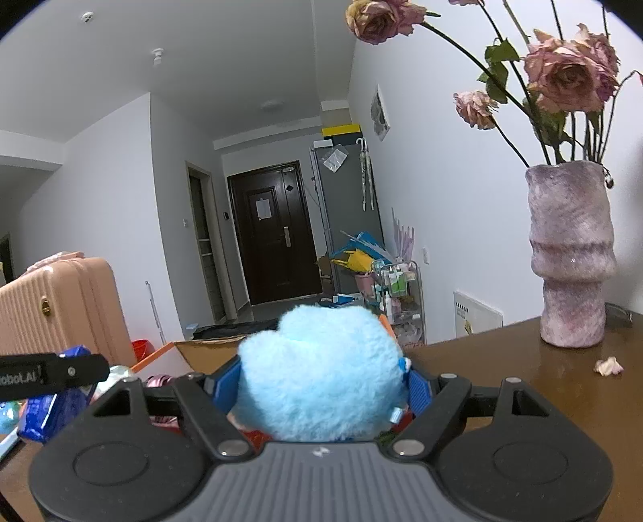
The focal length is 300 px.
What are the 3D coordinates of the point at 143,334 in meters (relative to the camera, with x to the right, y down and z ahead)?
(-1.765, 0.437, 2.549)

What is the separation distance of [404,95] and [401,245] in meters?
1.102

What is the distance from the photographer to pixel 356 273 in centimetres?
262.6

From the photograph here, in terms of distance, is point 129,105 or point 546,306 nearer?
point 546,306

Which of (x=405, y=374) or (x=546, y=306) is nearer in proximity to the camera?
(x=405, y=374)

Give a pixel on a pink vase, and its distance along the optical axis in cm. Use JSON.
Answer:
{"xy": [571, 257], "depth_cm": 26.8}

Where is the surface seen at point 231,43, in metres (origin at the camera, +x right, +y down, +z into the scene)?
(-0.767, -2.084, 1.796)

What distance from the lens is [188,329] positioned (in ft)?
8.786

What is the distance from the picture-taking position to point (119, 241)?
2.371 meters

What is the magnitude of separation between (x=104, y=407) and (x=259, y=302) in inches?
191.25

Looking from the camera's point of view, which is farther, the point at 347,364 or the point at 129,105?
the point at 129,105

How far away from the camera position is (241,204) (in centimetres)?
454.1

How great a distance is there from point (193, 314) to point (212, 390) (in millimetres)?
3096

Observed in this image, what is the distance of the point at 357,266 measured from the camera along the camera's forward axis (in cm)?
252.8

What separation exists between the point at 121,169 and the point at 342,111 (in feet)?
8.523

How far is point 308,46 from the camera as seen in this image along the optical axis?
2079mm

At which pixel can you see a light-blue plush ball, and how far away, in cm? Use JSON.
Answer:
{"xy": [322, 370], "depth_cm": 11.2}

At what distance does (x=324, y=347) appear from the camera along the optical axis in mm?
121

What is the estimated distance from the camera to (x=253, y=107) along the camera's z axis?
3279 millimetres
